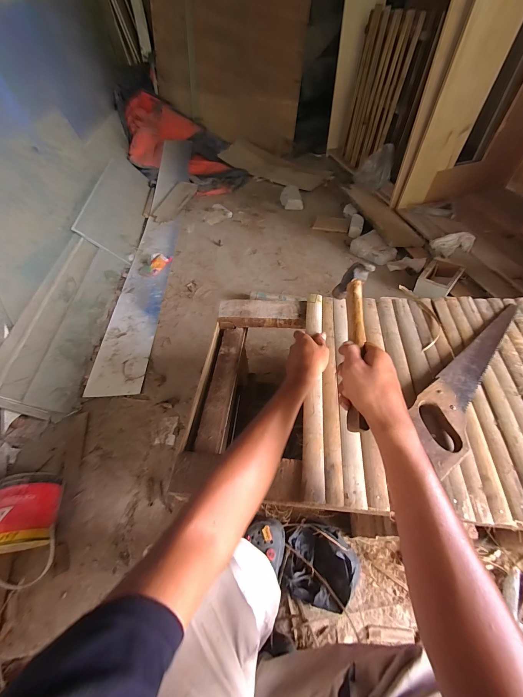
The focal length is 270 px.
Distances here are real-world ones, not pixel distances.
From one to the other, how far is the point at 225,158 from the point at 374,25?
1.110 m

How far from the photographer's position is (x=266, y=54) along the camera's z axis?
188.8 centimetres

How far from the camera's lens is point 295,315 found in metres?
0.593

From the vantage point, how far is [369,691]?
45.6 centimetres

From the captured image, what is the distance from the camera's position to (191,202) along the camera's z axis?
180.1 centimetres

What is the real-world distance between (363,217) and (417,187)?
33.3 cm

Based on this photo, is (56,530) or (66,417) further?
(66,417)

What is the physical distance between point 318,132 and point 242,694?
297.0cm

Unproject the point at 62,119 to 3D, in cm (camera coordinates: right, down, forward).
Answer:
(-100.9, -116.3, 137.7)

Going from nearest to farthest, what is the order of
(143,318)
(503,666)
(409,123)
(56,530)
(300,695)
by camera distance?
(503,666) < (300,695) < (56,530) < (143,318) < (409,123)

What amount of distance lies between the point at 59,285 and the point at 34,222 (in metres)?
0.284

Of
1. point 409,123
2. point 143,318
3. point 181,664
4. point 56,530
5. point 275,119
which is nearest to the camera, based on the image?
point 181,664

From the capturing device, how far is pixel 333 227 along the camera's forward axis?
1.528m

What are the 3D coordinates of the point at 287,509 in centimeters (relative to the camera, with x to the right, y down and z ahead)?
(6.8, 42.6, 71.9)

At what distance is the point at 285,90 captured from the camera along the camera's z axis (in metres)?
1.962

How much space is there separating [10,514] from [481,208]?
2.396 m

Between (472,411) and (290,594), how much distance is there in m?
0.602

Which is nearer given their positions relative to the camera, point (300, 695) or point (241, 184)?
point (300, 695)

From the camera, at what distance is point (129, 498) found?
82.7 centimetres

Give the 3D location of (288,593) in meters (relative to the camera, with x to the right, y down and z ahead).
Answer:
(0.066, 0.594, 0.656)

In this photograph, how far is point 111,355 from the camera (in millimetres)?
1097

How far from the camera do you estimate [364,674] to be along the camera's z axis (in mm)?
479
